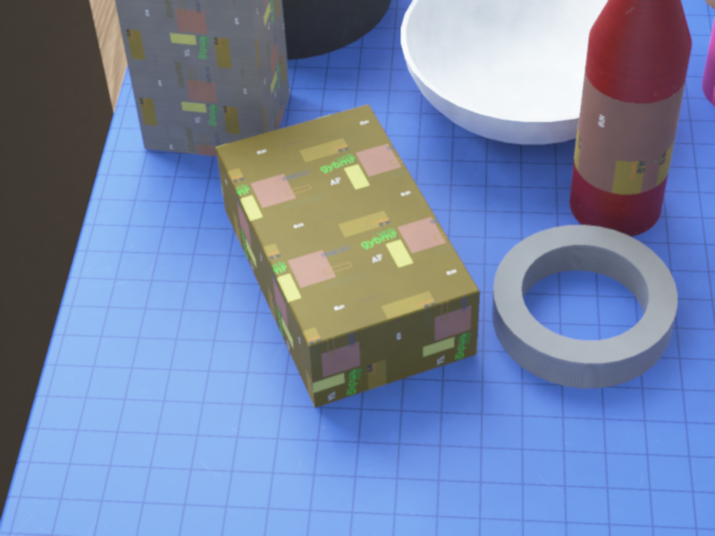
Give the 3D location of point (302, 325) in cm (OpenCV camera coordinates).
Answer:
(-3.1, 3.2, 79.1)

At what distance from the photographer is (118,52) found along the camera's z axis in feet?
8.051

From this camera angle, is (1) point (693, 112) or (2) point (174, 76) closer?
(2) point (174, 76)

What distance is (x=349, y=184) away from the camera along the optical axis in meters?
0.864

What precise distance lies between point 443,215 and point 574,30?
0.195 metres

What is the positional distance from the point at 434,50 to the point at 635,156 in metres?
0.207

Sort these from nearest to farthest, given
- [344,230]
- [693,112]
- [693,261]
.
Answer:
[344,230], [693,261], [693,112]

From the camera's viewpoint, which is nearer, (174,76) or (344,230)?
(344,230)

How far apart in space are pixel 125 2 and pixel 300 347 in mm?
250

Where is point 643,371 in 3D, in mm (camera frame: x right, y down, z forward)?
(169, 61, 833)

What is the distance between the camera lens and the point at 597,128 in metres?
0.850

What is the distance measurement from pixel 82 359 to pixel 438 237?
228 mm

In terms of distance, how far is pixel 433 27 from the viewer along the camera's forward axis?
100.6 cm

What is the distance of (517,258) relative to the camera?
86.7 centimetres

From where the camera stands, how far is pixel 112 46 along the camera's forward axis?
8.090 feet

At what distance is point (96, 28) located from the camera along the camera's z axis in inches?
98.43

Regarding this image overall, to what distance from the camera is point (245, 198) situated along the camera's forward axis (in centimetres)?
85.9

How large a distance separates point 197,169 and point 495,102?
214 mm

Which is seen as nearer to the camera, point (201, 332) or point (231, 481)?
point (231, 481)

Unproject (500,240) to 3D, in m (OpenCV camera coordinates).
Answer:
(0.092, -0.018, 0.910)

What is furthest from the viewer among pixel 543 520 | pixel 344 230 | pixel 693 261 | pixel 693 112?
pixel 693 112

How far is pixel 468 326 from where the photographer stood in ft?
2.704

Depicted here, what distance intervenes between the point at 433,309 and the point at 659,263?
0.510ft
